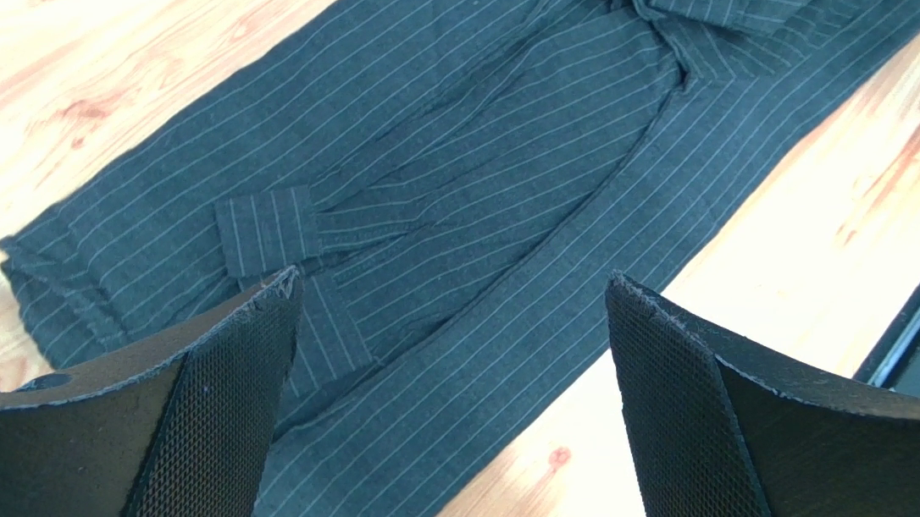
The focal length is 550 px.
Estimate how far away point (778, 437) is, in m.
0.069
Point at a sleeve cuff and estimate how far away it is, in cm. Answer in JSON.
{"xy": [268, 232], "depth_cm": 30.8}
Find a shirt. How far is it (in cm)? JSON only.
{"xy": [503, 149], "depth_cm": 34.9}
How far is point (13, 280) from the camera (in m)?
0.295
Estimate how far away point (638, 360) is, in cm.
12.3
